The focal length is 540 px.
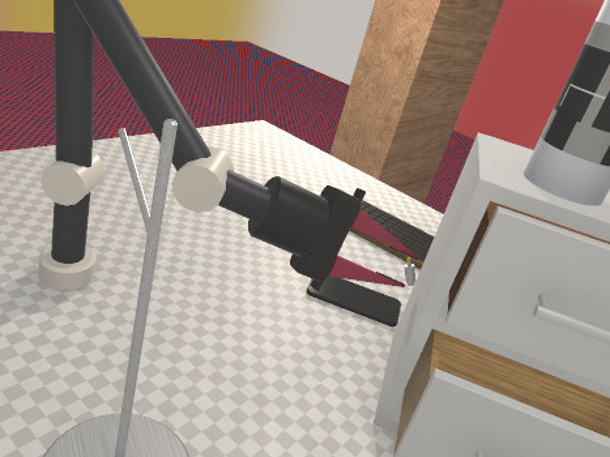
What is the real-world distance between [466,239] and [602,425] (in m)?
0.354

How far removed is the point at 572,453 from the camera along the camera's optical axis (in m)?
0.495

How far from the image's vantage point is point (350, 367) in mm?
708

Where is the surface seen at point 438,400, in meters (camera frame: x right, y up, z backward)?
(0.124, -0.159, -0.512)

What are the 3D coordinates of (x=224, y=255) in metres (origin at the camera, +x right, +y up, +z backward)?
(-0.129, -0.042, -0.859)

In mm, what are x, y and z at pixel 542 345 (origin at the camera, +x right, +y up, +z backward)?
(226, -111, -523)

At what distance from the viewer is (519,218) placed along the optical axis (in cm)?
48.0

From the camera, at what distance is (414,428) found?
53.3 centimetres

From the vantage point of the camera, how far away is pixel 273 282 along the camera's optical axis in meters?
0.829

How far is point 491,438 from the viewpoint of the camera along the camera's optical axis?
0.512 meters

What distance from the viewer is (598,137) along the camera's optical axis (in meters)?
0.471

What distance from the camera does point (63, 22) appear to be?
54.5 centimetres

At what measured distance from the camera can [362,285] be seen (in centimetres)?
88.7
